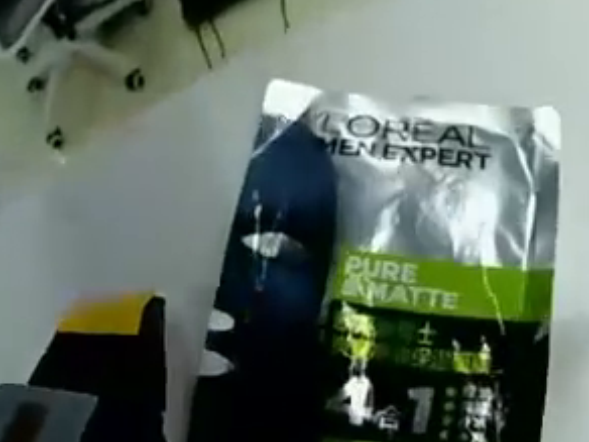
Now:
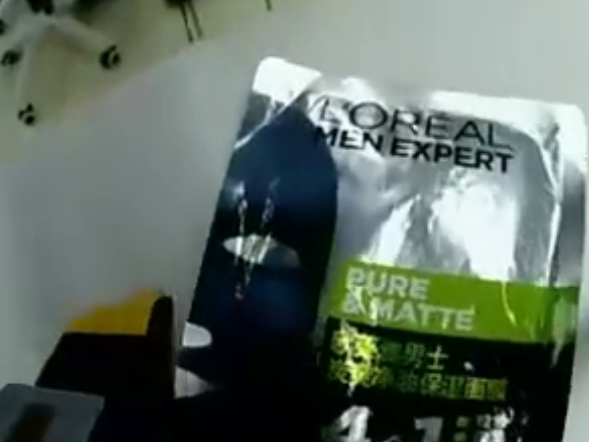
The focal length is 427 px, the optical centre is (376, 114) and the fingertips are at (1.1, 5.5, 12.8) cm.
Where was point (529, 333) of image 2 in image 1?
[509, 311]
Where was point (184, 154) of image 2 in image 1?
[204, 169]
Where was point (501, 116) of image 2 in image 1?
[480, 120]
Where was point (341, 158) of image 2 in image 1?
[341, 163]
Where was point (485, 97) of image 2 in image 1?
[466, 104]
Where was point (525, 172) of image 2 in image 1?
[502, 168]
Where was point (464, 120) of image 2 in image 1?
[447, 125]
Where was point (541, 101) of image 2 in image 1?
[520, 105]
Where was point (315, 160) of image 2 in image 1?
[318, 166]
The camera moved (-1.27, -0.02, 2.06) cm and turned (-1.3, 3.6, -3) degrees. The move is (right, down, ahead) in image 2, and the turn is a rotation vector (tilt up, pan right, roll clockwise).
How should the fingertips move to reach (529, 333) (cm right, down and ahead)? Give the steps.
Match in image 1: (509, 311)
Lens distortion: too large to triangulate
Estimated depth ≈ 10.8 cm
Right of the camera ≈ 4.5 cm
Down from the camera ≈ 6.4 cm
From the fingertips = (right, down, depth) - fingertips = (4.5, 6.4, 10.8) - (1.1, 5.5, 12.8) = (3.4, 0.9, -2.0) cm
Would closing now pinch that exact spot? maybe
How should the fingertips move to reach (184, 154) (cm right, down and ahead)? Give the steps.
Match in image 1: (204, 169)
Lens distortion: too large to triangulate
Estimated depth ≈ 13.8 cm
Right of the camera ≈ -6.7 cm
Down from the camera ≈ 1.4 cm
From the fingertips = (right, down, depth) - fingertips = (-6.7, 1.4, 13.8) - (1.1, 5.5, 12.8) = (-7.8, -4.1, 1.0) cm
Would closing now pinch that exact spot? no
